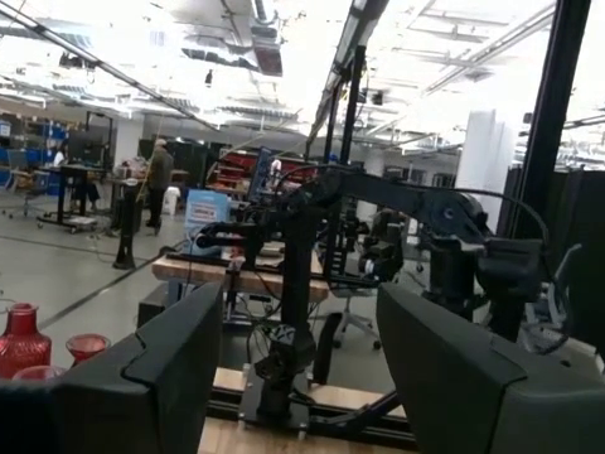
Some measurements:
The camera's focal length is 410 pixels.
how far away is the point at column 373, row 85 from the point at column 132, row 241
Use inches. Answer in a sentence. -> Between the point at column 132, row 241 and the point at column 373, row 85, the distance is 142 inches.
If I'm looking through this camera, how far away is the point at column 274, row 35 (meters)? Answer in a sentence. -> From where the picture was taken, the point at column 274, row 35 is about 4.25 meters away.
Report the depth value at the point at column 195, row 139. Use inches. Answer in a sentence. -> The range from the camera to the point at column 195, row 139 is 222 inches.
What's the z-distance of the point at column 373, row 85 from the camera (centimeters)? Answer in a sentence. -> The point at column 373, row 85 has a depth from the camera of 535 centimeters.
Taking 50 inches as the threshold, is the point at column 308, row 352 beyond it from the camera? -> Nope
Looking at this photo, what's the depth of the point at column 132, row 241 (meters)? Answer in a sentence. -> The z-distance from the camera to the point at column 132, row 241 is 4.74 meters.
